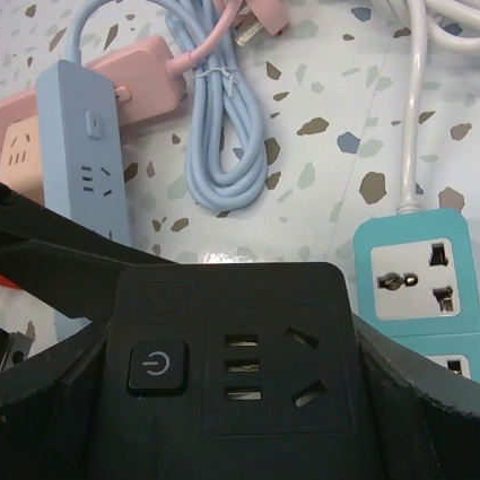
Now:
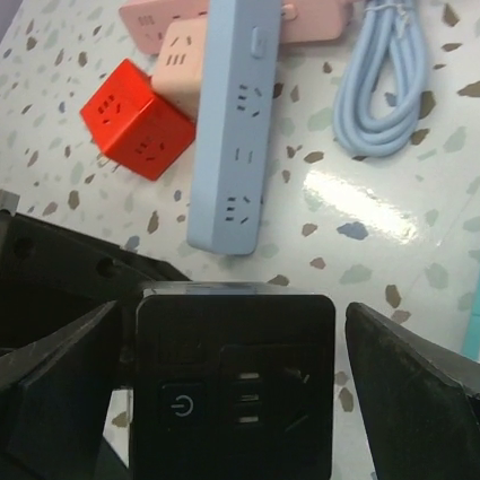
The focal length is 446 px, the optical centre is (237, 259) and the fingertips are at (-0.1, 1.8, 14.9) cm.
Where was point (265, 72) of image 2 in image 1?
[110, 152]
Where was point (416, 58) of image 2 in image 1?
[249, 110]
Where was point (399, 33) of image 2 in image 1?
[229, 92]
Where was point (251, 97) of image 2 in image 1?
[98, 177]
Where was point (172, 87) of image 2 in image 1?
[17, 185]
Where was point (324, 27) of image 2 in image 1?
[160, 101]
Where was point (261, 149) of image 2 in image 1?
[123, 228]
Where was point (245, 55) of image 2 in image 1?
[82, 138]
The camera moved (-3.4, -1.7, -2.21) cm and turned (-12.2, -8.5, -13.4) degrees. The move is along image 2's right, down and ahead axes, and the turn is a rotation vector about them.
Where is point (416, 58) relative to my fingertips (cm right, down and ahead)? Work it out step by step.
Same point in image 1: (249, 110)
Lens distortion: small
Without the rotation = (249, 110) rotated by (12.2, 8.5, 13.4) degrees = (371, 7)
Shift in y = 7 - 58 = -51 px
Pixels from centre = 7 - 259 = -252 px
Depth = (focal length · move down - pixels from centre · move ahead) / shift = (446 · (-1.7) - (-252) · (-2.21)) / (-51) = (-758.2 - 556.92) / (-51) = -1315.12 / (-51) = 25.8 cm
Right of the camera ≈ 10.5 cm
Down from the camera ≈ -11.9 cm
From the fingertips = (right, down, depth) - fingertips = (10.5, -11.9, 25.8) - (-0.1, 1.8, 14.9) = (10.6, -13.7, 10.9) cm
Between the fingers? no
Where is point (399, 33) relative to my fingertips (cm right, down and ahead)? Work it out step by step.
Same point in image 1: (229, 92)
Lens distortion: small
Without the rotation = (229, 92) rotated by (12.2, 8.5, 13.4) degrees = (354, -19)
Shift in y = -19 - 33 = -52 px
Pixels from centre = -19 - 259 = -278 px
Depth = (focal length · move down - pixels from centre · move ahead) / shift = (446 · (-1.7) - (-278) · (-2.21)) / (-52) = (-758.2 - 614.38) / (-52) = -1372.58 / (-52) = 26.4 cm
Right of the camera ≈ 9.7 cm
Down from the camera ≈ -13.6 cm
From the fingertips = (right, down, depth) - fingertips = (9.7, -13.6, 26.4) - (-0.1, 1.8, 14.9) = (9.8, -15.4, 11.5) cm
Between the fingers? no
